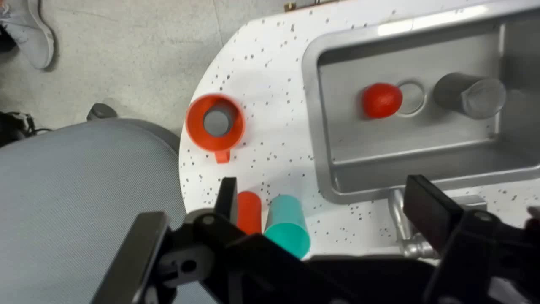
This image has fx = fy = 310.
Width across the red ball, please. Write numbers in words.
Four centimetres.
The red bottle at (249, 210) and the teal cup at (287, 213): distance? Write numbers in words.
Four centimetres.
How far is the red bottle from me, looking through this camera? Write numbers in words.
Thirty-two centimetres.
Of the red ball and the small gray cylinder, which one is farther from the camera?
The red ball.
